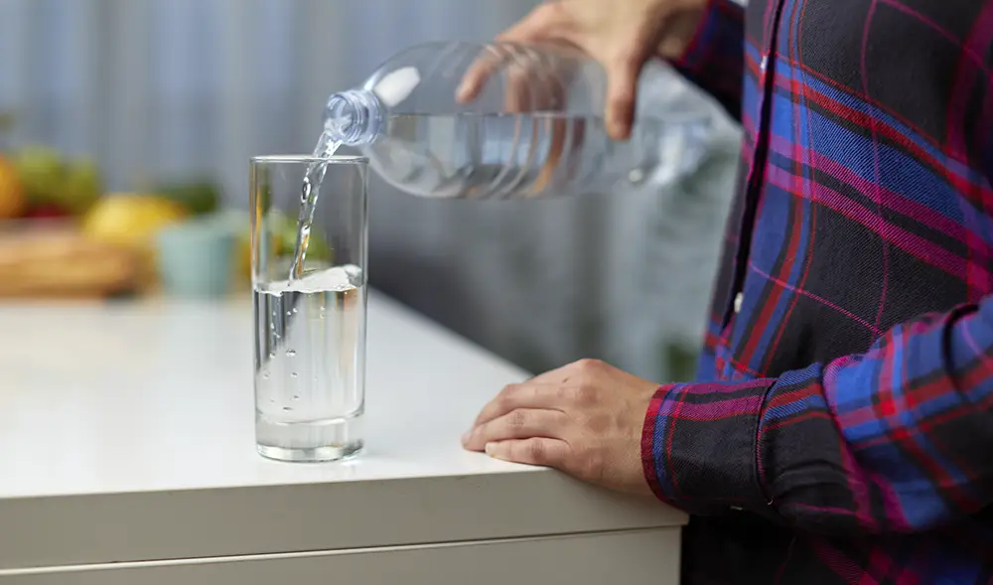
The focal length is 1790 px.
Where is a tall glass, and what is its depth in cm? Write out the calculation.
Position in the image: (310, 308)
Endpoints: (310, 156), (310, 460)
Apparent span = 460 - 156 = 304 px
Actual span ≈ 14.4 cm
Depth = focal length · actual span / apparent span = 1790 · 14.4 / 304 = 84.8 cm
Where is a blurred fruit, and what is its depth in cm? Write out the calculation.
Position in the image: (133, 225)
Endpoints: (87, 213), (183, 219)
Apparent span = √((183 - 87)² + (219 - 213)²) = 96 px
Actual span ≈ 8.8 cm
Depth = focal length · actual span / apparent span = 1790 · 8.8 / 96 = 164.1 cm
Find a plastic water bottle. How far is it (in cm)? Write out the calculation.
Position in the image: (506, 123)
Endpoints: (325, 108), (706, 141)
Apparent span = √((706 - 325)² + (141 - 108)²) = 382 px
Actual span ≈ 23.3 cm
Depth = focal length · actual span / apparent span = 1790 · 23.3 / 382 = 109.2 cm
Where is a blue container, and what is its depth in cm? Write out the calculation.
Position in the image: (197, 258)
Endpoints: (173, 295), (220, 220)
Apparent span = √((220 - 173)² + (295 - 220)²) = 89 px
Actual span ≈ 7.6 cm
Depth = focal length · actual span / apparent span = 1790 · 7.6 / 89 = 152.9 cm
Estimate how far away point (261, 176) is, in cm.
83.8
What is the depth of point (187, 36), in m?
2.162
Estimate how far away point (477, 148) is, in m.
1.078
